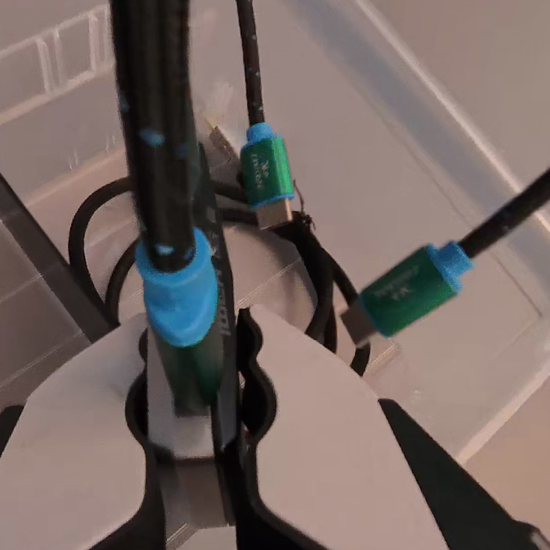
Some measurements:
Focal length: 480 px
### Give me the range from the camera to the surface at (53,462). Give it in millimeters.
73 mm

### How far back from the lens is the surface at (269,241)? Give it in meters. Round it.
0.27 m

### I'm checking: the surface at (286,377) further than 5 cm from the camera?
Yes

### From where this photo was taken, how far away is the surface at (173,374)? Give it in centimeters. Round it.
8 cm

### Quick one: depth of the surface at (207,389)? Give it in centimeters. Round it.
8 cm

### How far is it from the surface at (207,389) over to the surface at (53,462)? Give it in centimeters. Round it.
3 cm

